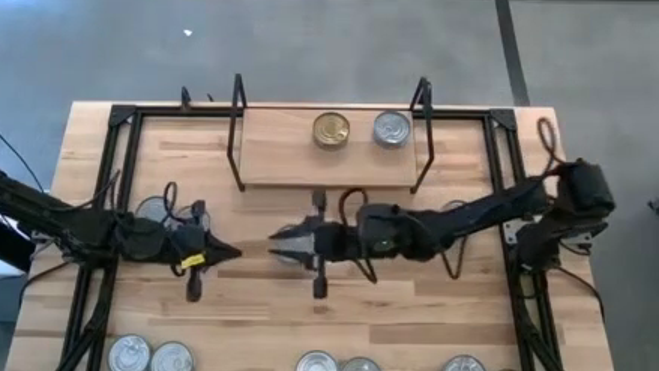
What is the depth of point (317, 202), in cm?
78.9
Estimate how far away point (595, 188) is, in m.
0.67
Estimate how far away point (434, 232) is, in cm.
75.2
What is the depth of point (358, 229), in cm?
78.0
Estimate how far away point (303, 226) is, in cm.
78.7
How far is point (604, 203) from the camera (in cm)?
66.3
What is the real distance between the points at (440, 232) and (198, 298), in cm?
41.6
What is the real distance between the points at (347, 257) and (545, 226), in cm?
35.8
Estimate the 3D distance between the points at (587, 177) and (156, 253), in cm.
68.6
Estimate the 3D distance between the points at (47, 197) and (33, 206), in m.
0.02
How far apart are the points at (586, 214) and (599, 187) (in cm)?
4.6
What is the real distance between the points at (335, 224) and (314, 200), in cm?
7.0
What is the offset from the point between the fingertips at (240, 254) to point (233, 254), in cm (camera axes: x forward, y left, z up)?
-1.4, 1.2, 0.2
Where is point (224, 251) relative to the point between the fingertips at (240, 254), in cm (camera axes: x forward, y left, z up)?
-0.8, 3.0, 0.7
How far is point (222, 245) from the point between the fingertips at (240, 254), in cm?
4.1
